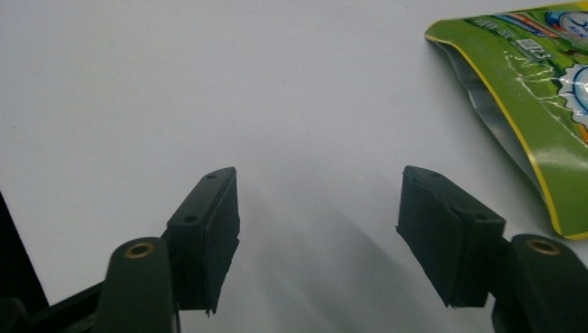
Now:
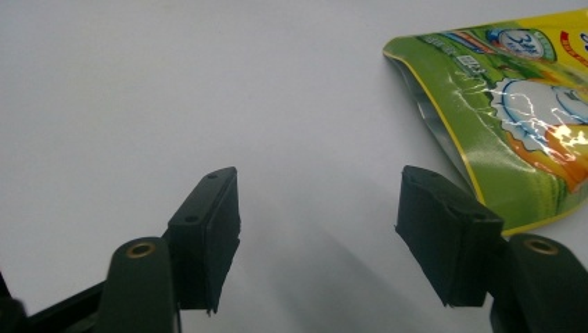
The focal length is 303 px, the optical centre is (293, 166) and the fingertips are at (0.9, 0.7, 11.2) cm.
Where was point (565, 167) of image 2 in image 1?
out of view
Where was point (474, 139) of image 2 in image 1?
[541, 131]
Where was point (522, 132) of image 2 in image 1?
out of view
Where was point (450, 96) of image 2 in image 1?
[509, 83]
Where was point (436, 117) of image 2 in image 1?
[491, 106]
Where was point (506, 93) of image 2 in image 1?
[578, 81]
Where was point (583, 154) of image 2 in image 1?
out of view
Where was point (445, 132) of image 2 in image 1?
[504, 123]
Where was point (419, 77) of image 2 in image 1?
[472, 62]
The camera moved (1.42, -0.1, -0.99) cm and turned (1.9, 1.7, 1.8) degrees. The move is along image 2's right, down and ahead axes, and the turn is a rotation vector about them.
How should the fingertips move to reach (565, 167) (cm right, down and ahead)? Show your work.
Match in image 1: out of view, so can't triangulate
Depth by eye ≈ 11.9 cm
Right of the camera = (x - centre x) * depth / focal length = (565 - 293) * 11.9 / 303 = 10.7 cm
Down from the camera = (y - centre y) * depth / focal length = (167 - 166) * 11.9 / 303 = 0.0 cm
Offset = (right, down, depth) - fingertips = (10.7, 0.0, 11.9) - (0.9, 0.7, 11.2) = (9.8, -0.7, 0.7) cm
Between the fingers? no
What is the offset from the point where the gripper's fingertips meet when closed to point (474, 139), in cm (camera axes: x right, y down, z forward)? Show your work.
Match in image 1: (541, 131)
Lens distortion: small
With the camera's turn undone = (541, 131) rotated by (-1.9, -1.7, -1.8) degrees = (524, 134)
Parallax in x = 524 - 474 = 50 px
Pixels from centre = 524 - 293 = 231 px
Depth = (focal length * move right - pixels from centre * move ahead) / parallax = (303 * 1.42 - 231 * (-0.99)) / 50 = (430.26 - (-228.69)) / 50 = 658.95 / 50 = 13.2 cm
Right of the camera = (x - centre x) * depth / focal length = (474 - 293) * 13.2 / 303 = 7.9 cm
Down from the camera = (y - centre y) * depth / focal length = (139 - 166) * 13.2 / 303 = -1.2 cm
Offset = (right, down, depth) - fingertips = (7.9, -1.2, 13.2) - (0.9, 0.7, 11.2) = (7.0, -1.9, 2.0) cm
Between the fingers? no
